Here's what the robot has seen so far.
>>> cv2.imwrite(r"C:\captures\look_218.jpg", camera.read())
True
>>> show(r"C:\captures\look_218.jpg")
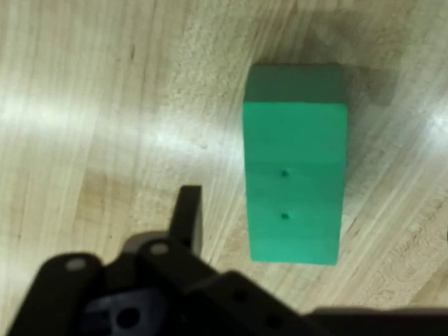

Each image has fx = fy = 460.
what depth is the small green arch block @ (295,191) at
17.6 centimeters
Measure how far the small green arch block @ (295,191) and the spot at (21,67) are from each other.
13.3 centimeters
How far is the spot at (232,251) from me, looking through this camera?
25.1 centimeters
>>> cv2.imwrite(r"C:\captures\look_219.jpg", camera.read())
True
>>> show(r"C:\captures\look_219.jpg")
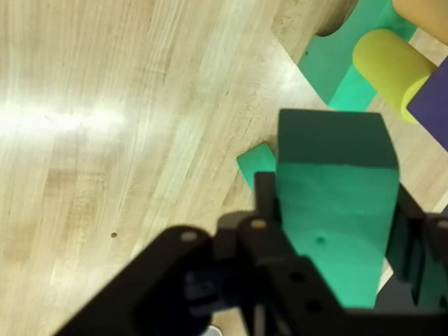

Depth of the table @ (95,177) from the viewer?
45.8 centimeters
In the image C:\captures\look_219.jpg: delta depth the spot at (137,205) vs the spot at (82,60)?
10.6 centimeters
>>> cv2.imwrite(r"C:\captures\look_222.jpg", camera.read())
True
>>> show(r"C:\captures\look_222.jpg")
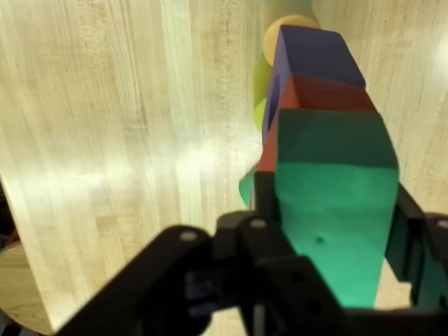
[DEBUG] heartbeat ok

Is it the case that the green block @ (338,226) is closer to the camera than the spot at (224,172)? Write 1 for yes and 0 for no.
1
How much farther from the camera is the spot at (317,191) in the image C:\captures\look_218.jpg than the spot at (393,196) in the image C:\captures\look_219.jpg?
3.1 centimeters
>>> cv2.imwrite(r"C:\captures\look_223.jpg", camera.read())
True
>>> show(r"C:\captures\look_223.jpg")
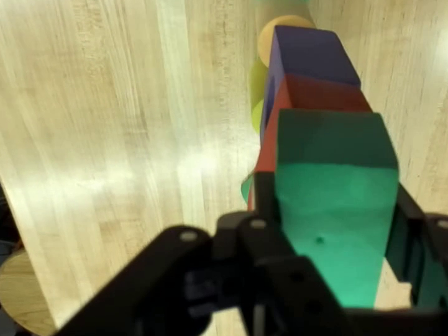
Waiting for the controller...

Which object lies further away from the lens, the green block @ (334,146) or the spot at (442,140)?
the spot at (442,140)
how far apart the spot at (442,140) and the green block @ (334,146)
39.1 centimeters
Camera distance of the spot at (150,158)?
51.0 centimeters
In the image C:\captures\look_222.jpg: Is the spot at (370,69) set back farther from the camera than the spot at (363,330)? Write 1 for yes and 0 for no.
1
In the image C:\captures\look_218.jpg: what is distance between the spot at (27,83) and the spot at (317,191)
13.9 centimeters
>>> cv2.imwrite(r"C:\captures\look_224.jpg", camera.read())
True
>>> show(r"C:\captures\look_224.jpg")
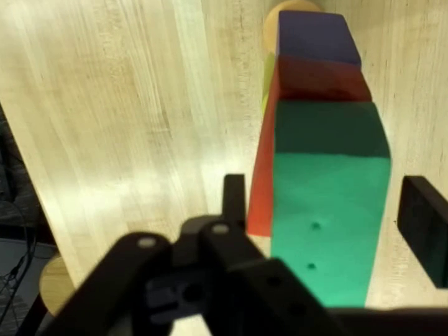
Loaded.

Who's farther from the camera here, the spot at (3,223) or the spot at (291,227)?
the spot at (3,223)
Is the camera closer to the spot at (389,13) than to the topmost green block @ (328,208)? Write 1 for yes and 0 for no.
0
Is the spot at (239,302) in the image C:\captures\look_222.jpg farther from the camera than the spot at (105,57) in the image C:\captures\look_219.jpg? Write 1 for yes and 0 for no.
0
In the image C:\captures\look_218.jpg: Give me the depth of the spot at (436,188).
21.2 centimeters
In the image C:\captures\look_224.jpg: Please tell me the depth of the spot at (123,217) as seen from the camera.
56.7 centimeters
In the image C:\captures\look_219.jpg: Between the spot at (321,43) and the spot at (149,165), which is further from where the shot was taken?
the spot at (149,165)
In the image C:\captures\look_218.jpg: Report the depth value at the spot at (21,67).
20.6 centimeters
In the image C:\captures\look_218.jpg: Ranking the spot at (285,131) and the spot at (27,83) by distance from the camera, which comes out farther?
the spot at (27,83)
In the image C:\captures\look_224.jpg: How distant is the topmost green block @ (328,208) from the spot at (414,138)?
35.8 centimeters
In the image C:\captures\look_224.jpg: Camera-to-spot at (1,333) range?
202.7 centimeters
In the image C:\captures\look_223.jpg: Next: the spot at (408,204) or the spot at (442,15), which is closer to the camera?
the spot at (408,204)
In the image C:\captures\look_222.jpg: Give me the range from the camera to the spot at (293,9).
28.2 centimeters
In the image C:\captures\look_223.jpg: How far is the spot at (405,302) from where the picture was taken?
63.3 centimeters
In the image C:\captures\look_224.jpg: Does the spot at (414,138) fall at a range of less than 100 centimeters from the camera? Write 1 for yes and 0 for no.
1
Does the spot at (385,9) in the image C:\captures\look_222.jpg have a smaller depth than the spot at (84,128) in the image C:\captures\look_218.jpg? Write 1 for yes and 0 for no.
0
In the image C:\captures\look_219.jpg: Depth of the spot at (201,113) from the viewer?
43.8 centimeters
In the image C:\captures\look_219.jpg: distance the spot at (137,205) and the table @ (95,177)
5.6 centimeters
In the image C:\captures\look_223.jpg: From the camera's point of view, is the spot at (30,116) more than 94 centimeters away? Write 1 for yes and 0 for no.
0
